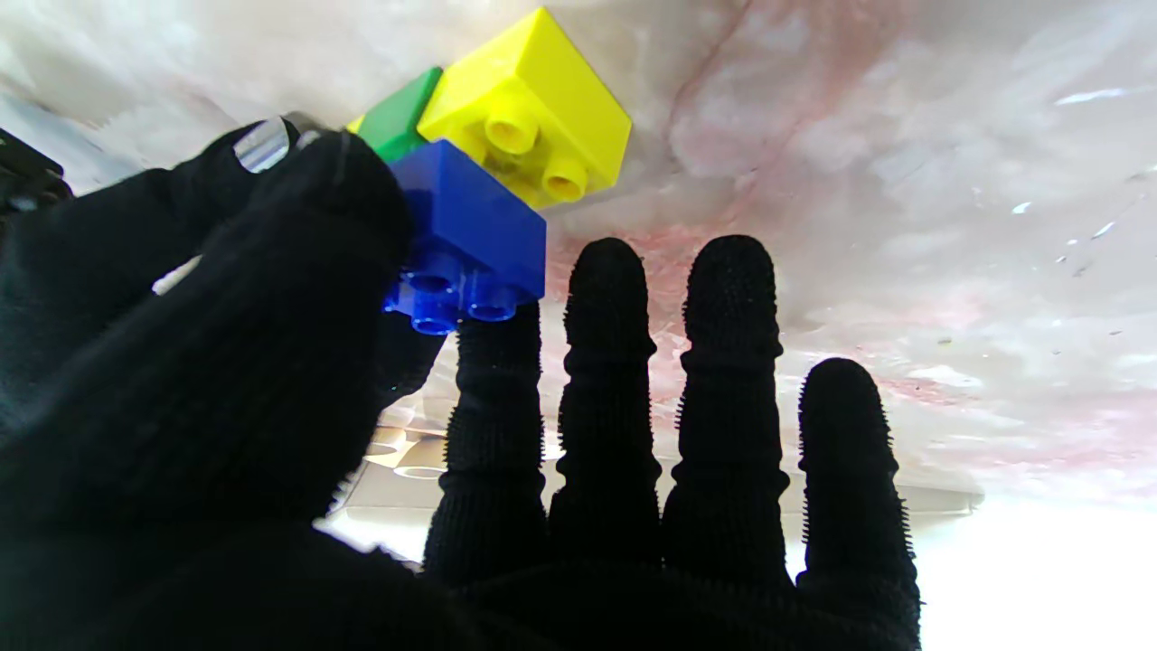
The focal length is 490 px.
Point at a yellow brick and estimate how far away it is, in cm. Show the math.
Position in the image: (524, 107)
Endpoints: (470, 54), (579, 198)
Span in pixels = √((579 − 470)² + (198 − 54)²) = 181 px
Physical span ≈ 3.7 cm
Distance from the camera = focal length × physical span / span in pixels = 490 × 3.7 / 181 = 10.0 cm
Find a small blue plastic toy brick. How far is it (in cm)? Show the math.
Position in the image: (475, 265)
Endpoints: (464, 318), (470, 159)
Span in pixels = √((470 − 464)² + (318 − 159)²) = 159 px
Physical span ≈ 3.4 cm
Distance from the camera = focal length × physical span / span in pixels = 490 × 3.4 / 159 = 10.5 cm
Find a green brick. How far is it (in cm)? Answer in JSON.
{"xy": [387, 129], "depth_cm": 11.4}
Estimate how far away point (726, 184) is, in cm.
12.8
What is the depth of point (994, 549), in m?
0.363
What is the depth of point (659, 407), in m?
0.336
